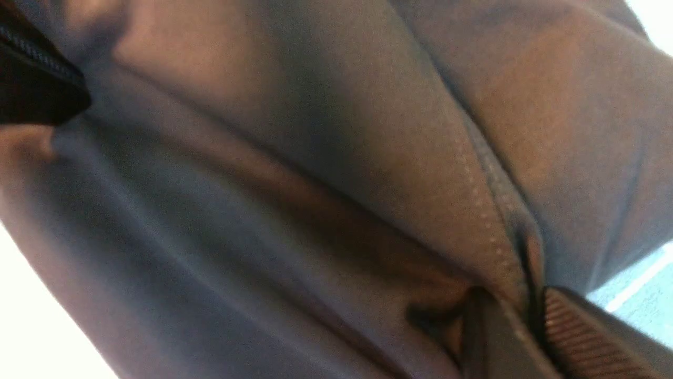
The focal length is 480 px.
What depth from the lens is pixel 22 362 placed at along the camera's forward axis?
8.93 inches
